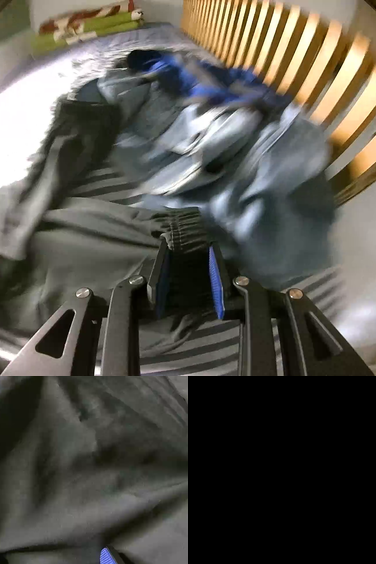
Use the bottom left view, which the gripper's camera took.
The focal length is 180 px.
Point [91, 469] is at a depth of 13.5 cm.
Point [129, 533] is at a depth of 12.8 cm.
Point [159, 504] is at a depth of 14.6 cm.
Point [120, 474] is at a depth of 14.2 cm.
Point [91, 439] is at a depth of 14.2 cm.
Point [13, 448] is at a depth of 12.1 cm.
